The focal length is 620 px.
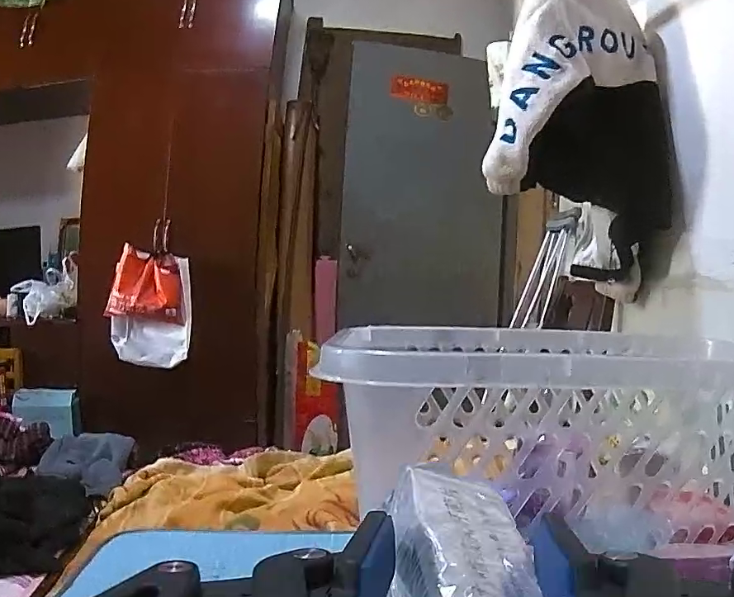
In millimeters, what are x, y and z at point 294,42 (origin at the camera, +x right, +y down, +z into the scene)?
(-404, -1316, 2965)

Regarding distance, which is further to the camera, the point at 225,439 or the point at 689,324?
the point at 225,439

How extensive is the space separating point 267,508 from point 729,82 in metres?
1.311

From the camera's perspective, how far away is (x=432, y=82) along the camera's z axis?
2.826 metres

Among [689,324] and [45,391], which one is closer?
[689,324]

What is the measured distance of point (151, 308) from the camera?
2331 mm

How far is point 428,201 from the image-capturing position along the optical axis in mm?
2842

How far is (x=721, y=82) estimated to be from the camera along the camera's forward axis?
116.4 centimetres

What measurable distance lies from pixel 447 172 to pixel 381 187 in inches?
12.55

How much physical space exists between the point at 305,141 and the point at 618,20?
1717 millimetres

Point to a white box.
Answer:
[464, 578]

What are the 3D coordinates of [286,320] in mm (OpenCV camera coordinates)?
(-360, 94, 2730)

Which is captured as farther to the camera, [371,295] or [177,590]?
[371,295]

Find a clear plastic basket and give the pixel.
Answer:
[580, 371]

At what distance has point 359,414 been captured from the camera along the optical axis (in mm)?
288

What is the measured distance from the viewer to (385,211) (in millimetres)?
2823

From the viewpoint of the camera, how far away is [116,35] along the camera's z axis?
238.2 centimetres

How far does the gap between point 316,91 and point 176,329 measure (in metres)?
1.386

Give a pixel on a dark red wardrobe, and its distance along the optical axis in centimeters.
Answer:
(134, 149), 240.5 centimeters

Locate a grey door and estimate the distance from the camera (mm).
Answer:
[423,182], 2837 mm

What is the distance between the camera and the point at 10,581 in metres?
0.808
